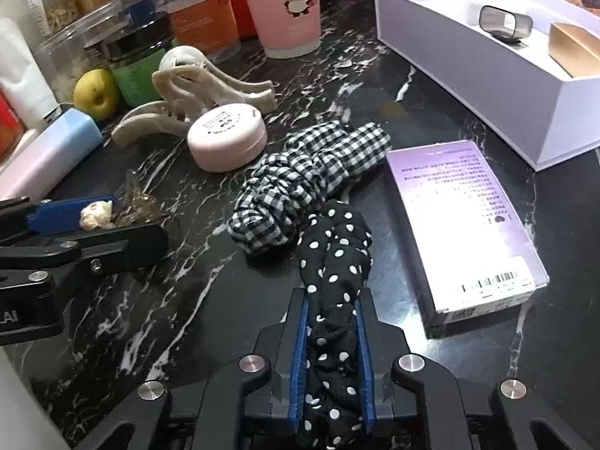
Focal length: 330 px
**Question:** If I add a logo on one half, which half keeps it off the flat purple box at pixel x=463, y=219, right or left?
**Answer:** Left

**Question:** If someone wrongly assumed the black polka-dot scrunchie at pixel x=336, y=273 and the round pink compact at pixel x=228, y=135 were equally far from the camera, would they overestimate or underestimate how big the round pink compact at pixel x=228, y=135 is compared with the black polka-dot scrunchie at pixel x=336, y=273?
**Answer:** Underestimate

